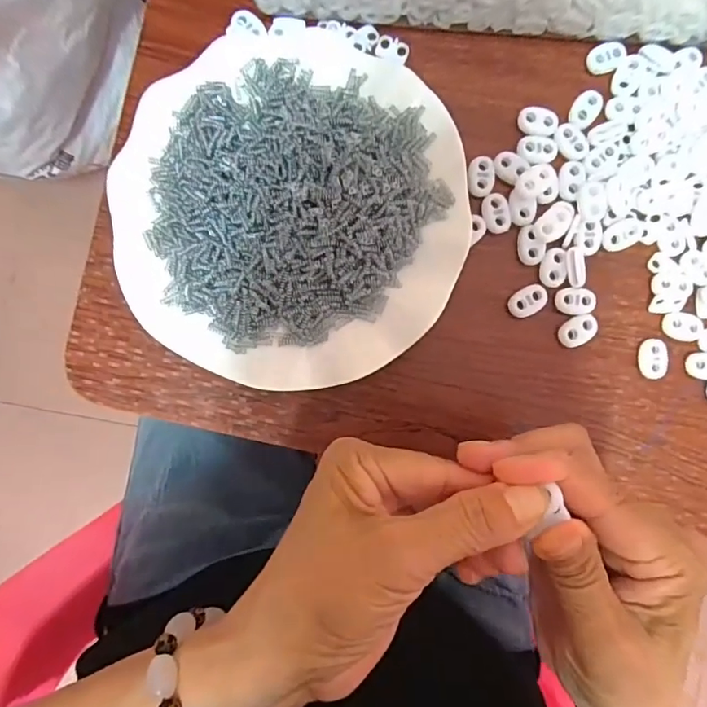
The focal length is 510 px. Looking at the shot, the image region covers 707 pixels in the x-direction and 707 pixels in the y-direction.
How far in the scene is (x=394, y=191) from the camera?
276 millimetres

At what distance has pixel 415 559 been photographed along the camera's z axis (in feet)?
0.549

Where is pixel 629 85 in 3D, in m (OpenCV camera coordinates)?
(0.159, -0.154, 0.295)

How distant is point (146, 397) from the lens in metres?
0.293

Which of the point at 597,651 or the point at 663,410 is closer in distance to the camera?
the point at 597,651

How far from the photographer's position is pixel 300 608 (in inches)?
6.58

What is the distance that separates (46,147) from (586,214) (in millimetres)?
630

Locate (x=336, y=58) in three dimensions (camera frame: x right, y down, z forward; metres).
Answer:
(-0.009, -0.162, 0.281)

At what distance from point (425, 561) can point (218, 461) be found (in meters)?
0.291

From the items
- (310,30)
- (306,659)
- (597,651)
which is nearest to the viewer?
(306,659)

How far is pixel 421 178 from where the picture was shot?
0.277 meters

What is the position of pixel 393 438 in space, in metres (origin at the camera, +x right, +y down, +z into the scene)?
(0.023, 0.049, 0.297)

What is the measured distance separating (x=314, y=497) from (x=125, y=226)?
0.178 metres

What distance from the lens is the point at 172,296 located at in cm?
27.5

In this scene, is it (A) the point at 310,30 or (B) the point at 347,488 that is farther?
(A) the point at 310,30

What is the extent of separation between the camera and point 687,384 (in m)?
0.300

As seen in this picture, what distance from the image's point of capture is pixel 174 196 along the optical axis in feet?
0.900

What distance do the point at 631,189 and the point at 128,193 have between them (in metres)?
0.278

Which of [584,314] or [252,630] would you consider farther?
[584,314]

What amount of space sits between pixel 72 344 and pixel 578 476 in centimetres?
27.0

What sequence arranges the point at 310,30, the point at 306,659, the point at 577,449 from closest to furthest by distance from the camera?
the point at 306,659 → the point at 577,449 → the point at 310,30

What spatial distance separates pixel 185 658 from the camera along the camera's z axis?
18.3 centimetres

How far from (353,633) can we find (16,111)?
0.653 meters
